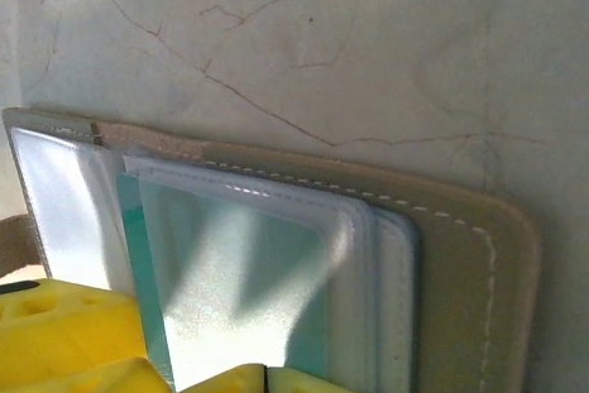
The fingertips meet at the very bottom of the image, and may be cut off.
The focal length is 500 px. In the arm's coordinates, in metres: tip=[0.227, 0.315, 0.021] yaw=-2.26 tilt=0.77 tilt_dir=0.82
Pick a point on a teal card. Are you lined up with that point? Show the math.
Teal card: pixel (240, 278)
Where the gripper would land if lowered vertically: (304, 362)
Error right in the picture ~ -0.008 m
Error up in the picture ~ 0.021 m
Picture right, in the arm's axes = (cos(yaw), sin(yaw)) = (cos(-2.26), sin(-2.26)) = (-0.636, -0.772)
Picture up, in the arm's axes = (-sin(yaw), cos(yaw)) = (0.772, -0.636)
Move = error right * picture right + error up * picture up = -0.008 * (-0.636, -0.772) + 0.021 * (0.772, -0.636) = (0.021, -0.007) m
Target = tip + move = (0.227, 0.315) + (0.021, -0.007) = (0.248, 0.308) m
Length of the move = sqrt(0.021**2 + (-0.007)**2) = 0.022 m
Lined up (within 0.02 m)? 0.022 >= 0.02, so no
